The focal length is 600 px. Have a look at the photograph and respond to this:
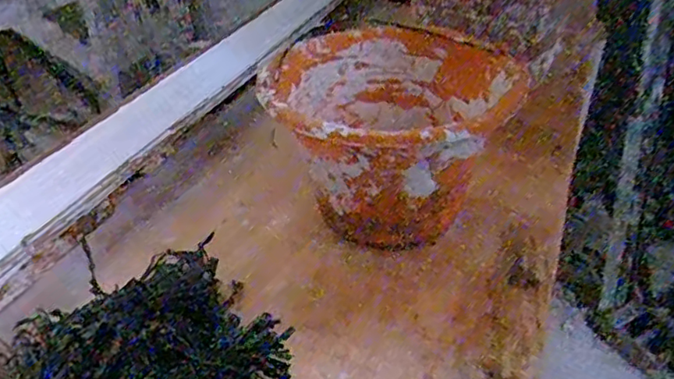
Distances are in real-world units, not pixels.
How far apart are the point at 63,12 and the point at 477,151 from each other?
1.544 metres

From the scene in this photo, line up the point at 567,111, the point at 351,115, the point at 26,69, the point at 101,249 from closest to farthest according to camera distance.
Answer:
the point at 567,111 → the point at 101,249 → the point at 351,115 → the point at 26,69

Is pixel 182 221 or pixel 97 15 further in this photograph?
pixel 97 15

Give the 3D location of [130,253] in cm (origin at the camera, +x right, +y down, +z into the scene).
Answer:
(-21.8, 6.7, 63.0)

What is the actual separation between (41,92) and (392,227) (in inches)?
77.95

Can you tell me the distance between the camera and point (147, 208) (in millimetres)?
668

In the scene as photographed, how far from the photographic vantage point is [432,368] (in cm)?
49.3

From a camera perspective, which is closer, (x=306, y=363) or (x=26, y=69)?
(x=306, y=363)

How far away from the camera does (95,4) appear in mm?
1838

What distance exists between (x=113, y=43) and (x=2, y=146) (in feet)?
1.998

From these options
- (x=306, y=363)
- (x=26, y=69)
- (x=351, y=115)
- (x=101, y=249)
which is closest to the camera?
(x=306, y=363)

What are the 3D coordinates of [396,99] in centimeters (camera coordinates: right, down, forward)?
(7.0, -10.6, 70.2)

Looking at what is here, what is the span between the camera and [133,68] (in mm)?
2309

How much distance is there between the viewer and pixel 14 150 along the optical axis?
2255 millimetres

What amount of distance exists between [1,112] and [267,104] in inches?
79.57

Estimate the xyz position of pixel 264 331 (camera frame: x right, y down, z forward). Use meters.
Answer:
(-0.056, 0.109, 0.459)

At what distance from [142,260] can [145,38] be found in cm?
179.4

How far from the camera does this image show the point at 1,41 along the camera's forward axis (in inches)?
78.93

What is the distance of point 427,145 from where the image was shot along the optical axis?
48.5 centimetres

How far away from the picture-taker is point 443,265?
58.2cm

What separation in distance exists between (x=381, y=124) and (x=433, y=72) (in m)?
0.086

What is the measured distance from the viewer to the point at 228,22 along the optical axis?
6.744 feet

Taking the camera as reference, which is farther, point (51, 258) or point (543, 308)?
point (51, 258)
